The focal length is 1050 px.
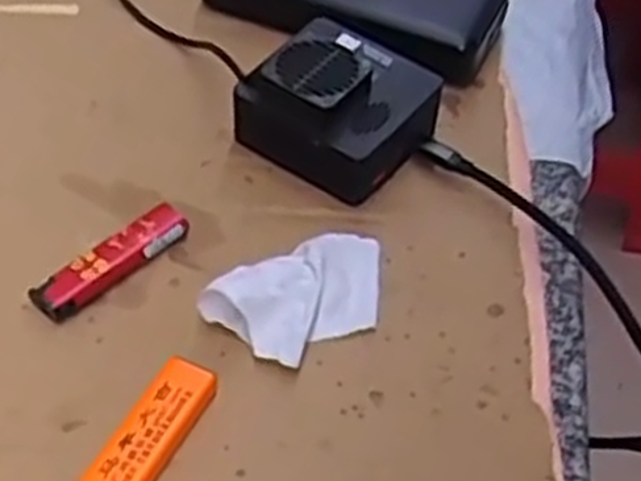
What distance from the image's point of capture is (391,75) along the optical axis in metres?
0.52

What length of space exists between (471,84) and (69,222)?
222 mm

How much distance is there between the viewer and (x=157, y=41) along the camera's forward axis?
57.2cm

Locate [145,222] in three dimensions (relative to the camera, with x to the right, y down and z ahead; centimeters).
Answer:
(-7.8, -0.7, 47.5)

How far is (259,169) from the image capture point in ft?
1.70

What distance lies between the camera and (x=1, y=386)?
0.43 metres

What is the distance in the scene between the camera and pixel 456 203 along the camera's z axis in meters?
0.51

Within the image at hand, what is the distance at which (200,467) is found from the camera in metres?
0.41

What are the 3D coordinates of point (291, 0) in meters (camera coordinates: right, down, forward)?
(-0.015, -0.124, 0.574)

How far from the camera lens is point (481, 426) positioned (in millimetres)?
426

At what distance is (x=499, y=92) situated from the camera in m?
0.57

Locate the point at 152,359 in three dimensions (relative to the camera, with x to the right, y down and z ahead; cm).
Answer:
(-7.0, 5.0, 43.7)

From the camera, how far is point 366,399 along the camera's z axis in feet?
1.41

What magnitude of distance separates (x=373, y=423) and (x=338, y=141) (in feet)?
0.45

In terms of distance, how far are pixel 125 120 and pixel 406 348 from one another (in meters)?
0.19
